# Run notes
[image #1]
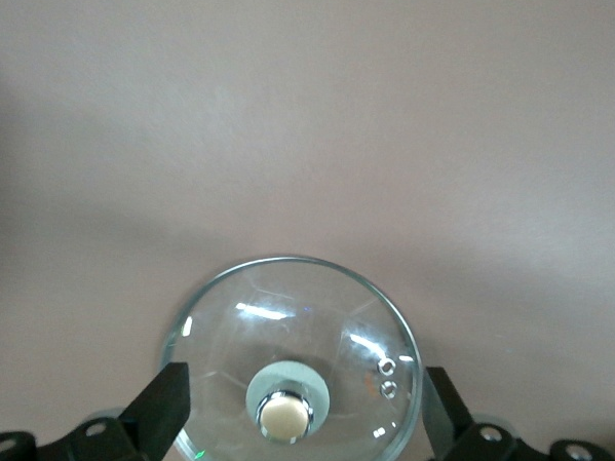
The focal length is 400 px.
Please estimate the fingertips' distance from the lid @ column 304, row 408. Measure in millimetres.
The separation between the fingertips and the lid @ column 304, row 408 measures 160 millimeters.
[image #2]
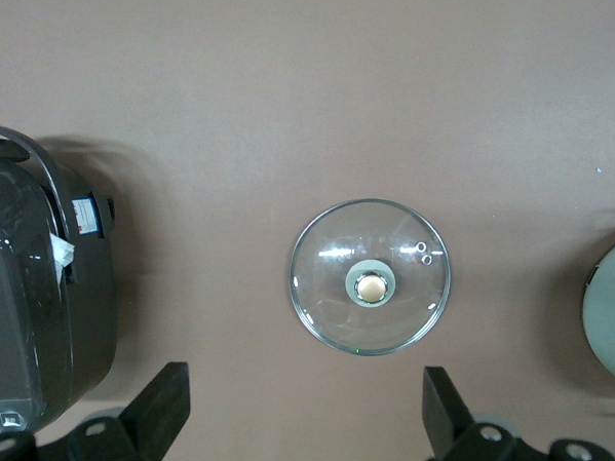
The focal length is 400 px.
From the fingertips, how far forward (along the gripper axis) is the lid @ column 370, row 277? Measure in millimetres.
The lid @ column 370, row 277 lies ahead of the gripper tips, along the gripper axis, by 376 millimeters.
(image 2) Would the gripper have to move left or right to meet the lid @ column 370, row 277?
To center on the lid @ column 370, row 277, the arm must translate right.
